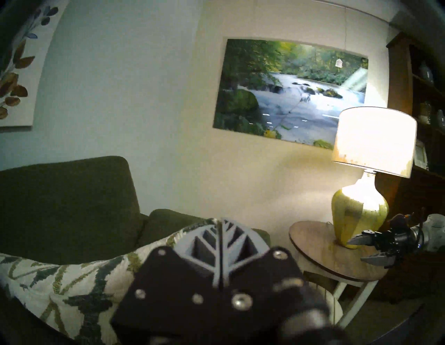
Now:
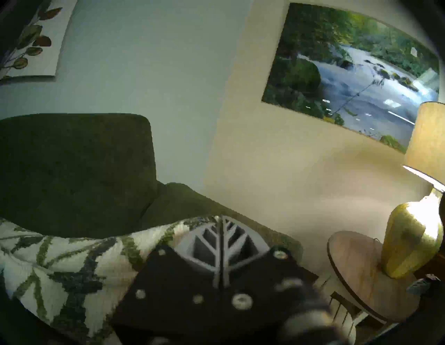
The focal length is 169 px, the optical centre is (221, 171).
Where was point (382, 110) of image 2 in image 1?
[311, 121]
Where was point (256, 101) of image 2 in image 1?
[208, 128]
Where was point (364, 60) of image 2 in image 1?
[292, 83]
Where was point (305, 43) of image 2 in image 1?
[243, 75]
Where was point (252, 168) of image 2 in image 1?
[215, 186]
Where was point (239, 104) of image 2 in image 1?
[194, 132]
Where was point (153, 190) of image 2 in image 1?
[140, 220]
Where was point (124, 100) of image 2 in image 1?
[94, 142]
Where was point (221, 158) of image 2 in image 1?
[184, 182]
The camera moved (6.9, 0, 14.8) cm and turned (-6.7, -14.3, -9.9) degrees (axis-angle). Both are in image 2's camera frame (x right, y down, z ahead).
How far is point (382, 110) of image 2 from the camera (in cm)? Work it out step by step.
Match in image 1: (311, 121)
Lens distortion: too large to triangulate
Estimated depth ≈ 85.9 cm
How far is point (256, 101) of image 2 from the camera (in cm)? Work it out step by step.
Match in image 1: (208, 128)
Lens distortion: small
Without the rotation = (208, 128) rotated by (6.7, 14.3, 9.9) degrees = (261, 107)
Parallax in y = 107 - 101 = 6 px, too small to triangulate
Estimated depth ≈ 131.0 cm
